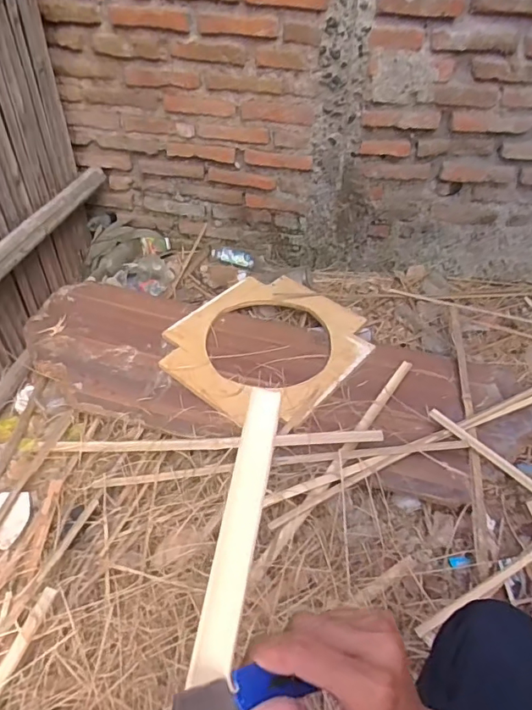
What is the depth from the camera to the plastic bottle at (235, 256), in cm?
163.7
